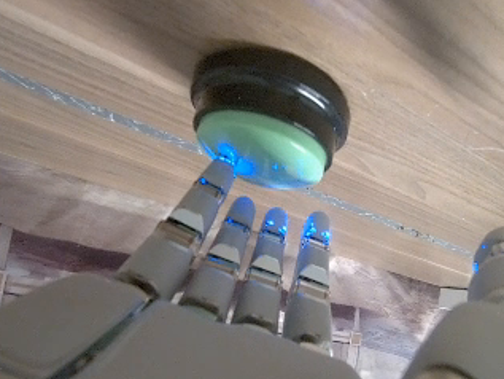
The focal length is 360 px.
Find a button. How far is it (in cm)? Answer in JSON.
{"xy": [267, 113], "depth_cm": 14.9}
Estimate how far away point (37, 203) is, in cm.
43.2
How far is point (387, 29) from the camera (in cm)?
13.2
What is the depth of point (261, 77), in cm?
14.9
